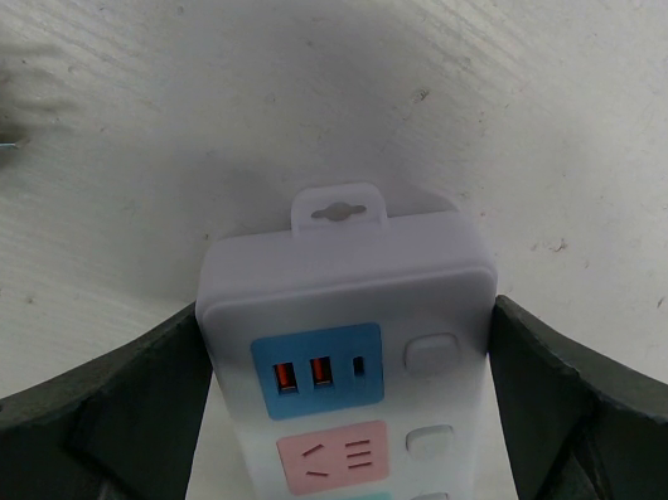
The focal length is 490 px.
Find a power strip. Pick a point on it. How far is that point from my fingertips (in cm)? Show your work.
Where the fingertips would meet: pixel (355, 304), depth ≈ 14.8 cm
Power strip: pixel (344, 323), depth ≈ 12.4 cm
Ahead = object depth - fingertip depth = 12.4 - 14.8 = -2.4 cm
Right of the fingertips ≈ -0.1 cm
Down from the fingertips ≈ 0.1 cm
Straight-line distance = sqrt(ahead^2 + right^2 + down^2) = sqrt((-2.4)^2 + (-0.1)^2 + 0.1^2) = 2.4 cm
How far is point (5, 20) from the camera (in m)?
0.10
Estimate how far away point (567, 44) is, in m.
0.13
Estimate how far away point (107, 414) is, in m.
0.08
